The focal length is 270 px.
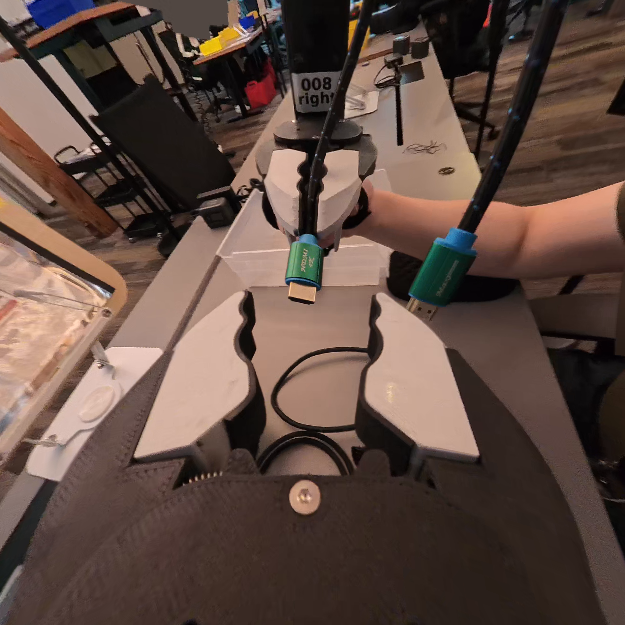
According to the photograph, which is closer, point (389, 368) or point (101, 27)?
point (389, 368)

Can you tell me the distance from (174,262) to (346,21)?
2.114 ft

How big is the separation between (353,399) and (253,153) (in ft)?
3.54

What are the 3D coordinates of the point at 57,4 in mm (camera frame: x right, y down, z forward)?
(-1399, -1694, 1467)

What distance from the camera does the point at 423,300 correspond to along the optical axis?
153mm

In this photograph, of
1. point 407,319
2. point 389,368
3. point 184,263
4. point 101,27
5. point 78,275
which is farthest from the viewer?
point 101,27

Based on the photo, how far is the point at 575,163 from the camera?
151.4 cm

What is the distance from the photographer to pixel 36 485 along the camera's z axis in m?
0.41

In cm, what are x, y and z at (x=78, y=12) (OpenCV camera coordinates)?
(-132.0, -169.6, 150.6)

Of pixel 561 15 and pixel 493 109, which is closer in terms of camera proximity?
pixel 561 15

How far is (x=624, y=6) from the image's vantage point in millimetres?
2444

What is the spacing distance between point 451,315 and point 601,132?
2260mm

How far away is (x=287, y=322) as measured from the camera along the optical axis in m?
0.47

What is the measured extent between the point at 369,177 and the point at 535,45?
457mm

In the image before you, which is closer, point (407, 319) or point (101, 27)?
point (407, 319)

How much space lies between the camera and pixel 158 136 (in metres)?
0.91

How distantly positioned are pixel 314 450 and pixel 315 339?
0.16 m

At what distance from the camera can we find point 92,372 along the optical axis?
1.690 feet

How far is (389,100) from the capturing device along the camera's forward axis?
1041mm

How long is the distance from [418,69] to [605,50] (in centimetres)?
250.1

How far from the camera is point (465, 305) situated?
1.297ft

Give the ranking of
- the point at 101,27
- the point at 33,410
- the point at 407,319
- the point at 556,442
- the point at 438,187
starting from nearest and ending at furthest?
the point at 407,319 → the point at 556,442 → the point at 33,410 → the point at 438,187 → the point at 101,27

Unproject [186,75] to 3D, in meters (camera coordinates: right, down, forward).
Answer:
(-1.752, -3.310, 3.719)
